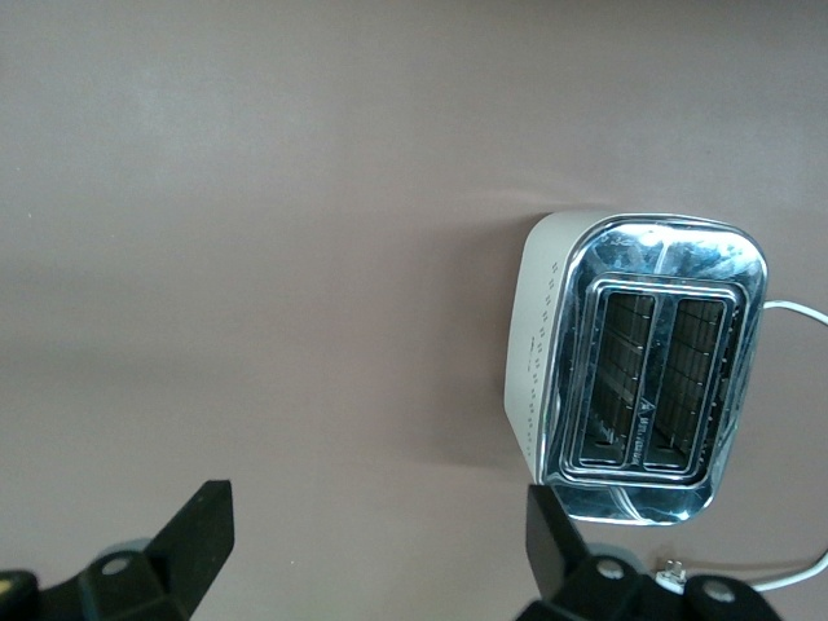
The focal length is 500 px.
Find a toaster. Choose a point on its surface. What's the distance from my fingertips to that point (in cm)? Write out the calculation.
Where the fingertips would meet: at (384, 494), depth ≈ 16.4 cm
Toaster: at (637, 313), depth ≈ 38.7 cm
Ahead = object depth − fingertip depth = 38.7 − 16.4 = 22.3 cm
Right of the fingertips ≈ 18.1 cm
Down from the fingertips ≈ -5.9 cm
Distance = √(ahead² + right² + down²) = √(22.3² + 18.1² + (-5.9)²) = 29.3 cm
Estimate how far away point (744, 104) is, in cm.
50.1
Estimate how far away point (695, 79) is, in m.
0.497
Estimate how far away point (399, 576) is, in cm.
61.2
